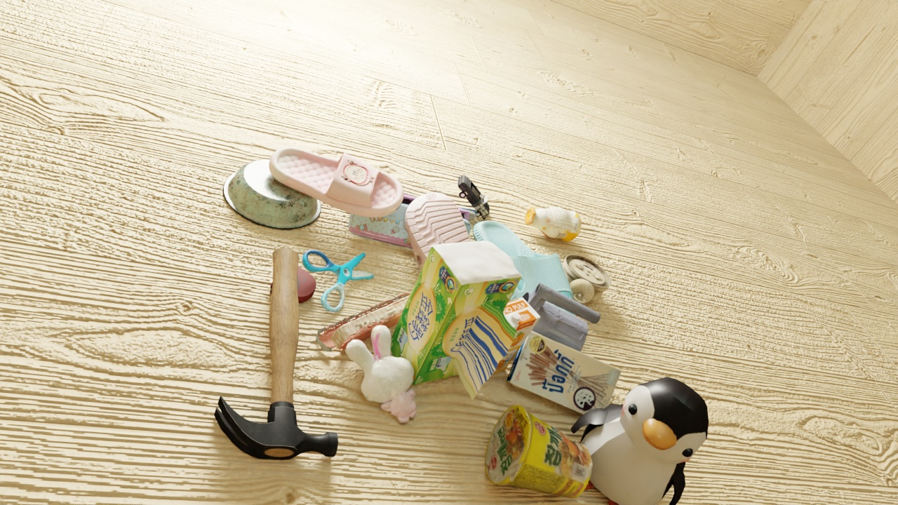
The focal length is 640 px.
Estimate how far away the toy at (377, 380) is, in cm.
82.7
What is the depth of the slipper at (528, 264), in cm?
111.7
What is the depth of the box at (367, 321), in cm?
90.1
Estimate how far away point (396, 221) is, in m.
1.082
